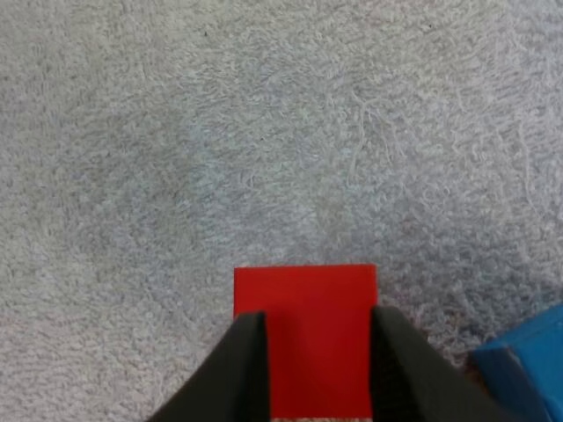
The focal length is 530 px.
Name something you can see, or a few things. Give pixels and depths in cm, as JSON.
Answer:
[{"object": "red cube", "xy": [303, 338], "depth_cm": 11.9}, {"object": "blue cube", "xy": [525, 362], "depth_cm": 13.0}]

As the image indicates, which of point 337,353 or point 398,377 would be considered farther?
point 337,353

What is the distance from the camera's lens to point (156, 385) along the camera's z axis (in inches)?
6.81

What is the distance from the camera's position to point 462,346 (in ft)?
0.556

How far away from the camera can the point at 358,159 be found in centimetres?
18.5

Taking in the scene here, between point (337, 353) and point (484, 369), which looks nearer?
point (337, 353)

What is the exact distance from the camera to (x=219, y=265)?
0.179 metres

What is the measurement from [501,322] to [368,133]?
0.076 m

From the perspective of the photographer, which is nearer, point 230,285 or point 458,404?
point 458,404

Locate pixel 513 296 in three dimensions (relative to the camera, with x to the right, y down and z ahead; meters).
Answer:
(0.072, 0.025, 0.173)

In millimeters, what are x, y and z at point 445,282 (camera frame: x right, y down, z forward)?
(51, 21, 174)

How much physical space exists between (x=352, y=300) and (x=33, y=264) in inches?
4.75

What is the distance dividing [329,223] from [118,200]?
7.4cm

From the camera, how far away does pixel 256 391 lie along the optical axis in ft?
0.316

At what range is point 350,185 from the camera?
18.3 centimetres

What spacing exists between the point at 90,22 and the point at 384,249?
0.141 metres

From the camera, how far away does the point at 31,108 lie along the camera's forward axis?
0.658 feet

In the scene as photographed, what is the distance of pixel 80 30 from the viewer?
207mm
